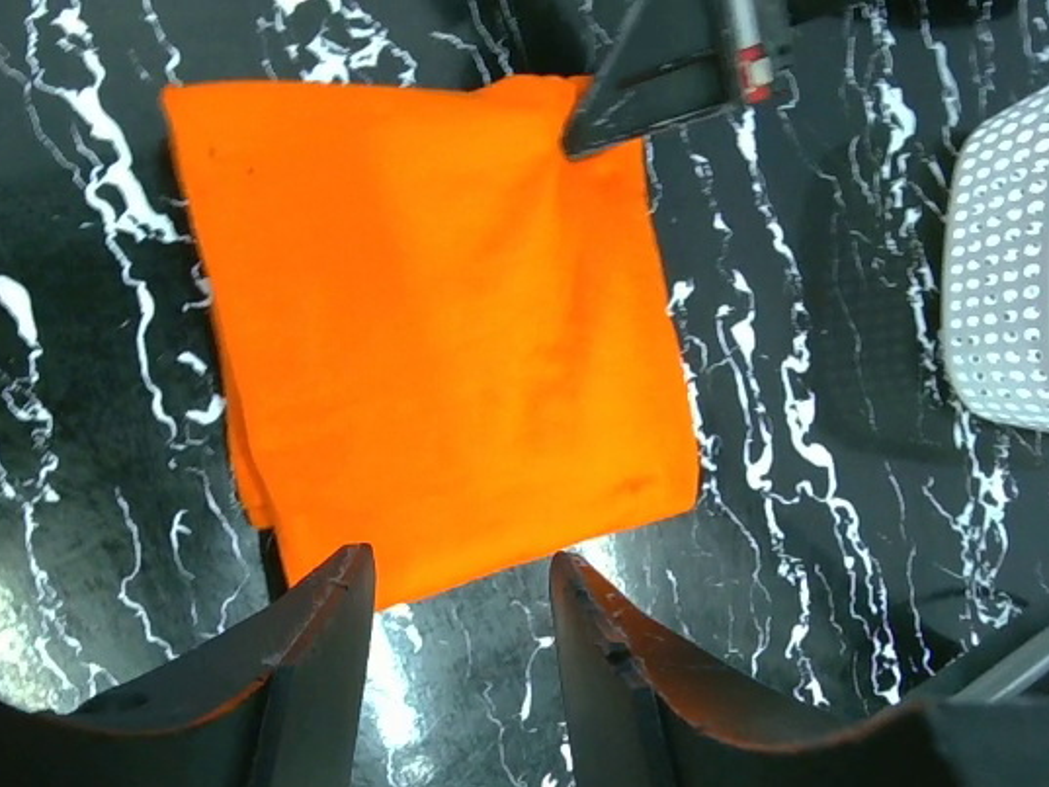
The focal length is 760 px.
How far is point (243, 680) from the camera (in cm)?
8.1
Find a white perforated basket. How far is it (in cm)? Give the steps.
Location: (1018, 276)
Opposite edges: (1017, 104), (1017, 424)
Apparent span = 424 - 104 = 320 px
Actual span ≈ 19.0 cm
Depth = focal length · actual span / apparent span = 760 · 19.0 / 320 = 45.1 cm
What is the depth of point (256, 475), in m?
0.301
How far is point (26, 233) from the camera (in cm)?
28.0
